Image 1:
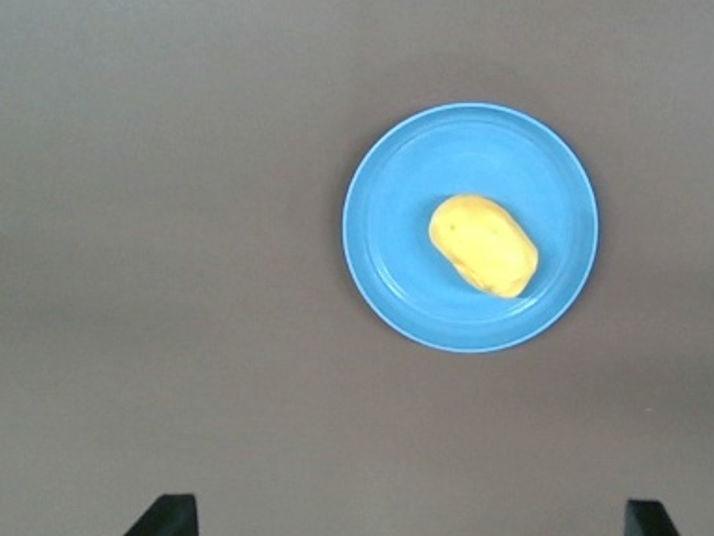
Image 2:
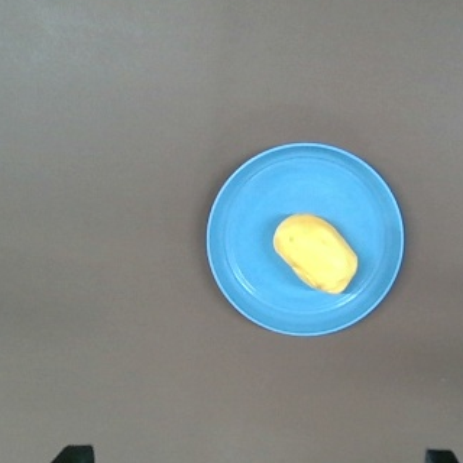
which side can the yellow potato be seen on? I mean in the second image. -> Right.
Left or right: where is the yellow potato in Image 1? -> Right.
